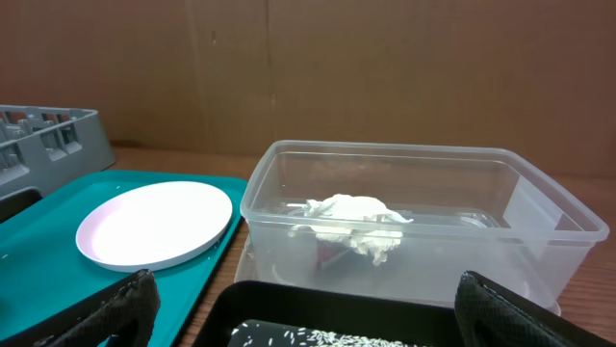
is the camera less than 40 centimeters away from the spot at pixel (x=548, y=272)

yes

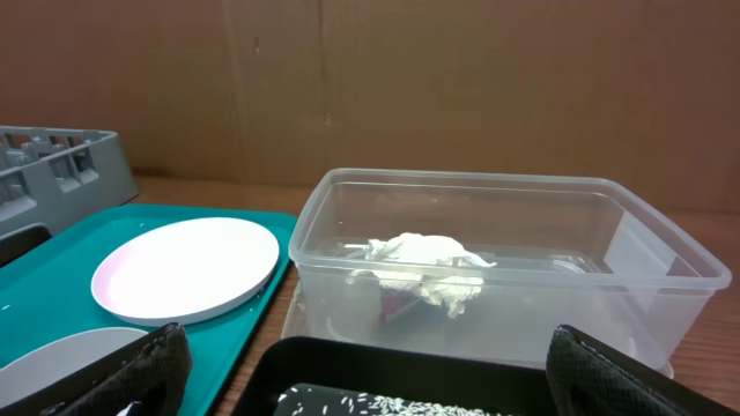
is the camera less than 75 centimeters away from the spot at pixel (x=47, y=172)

yes

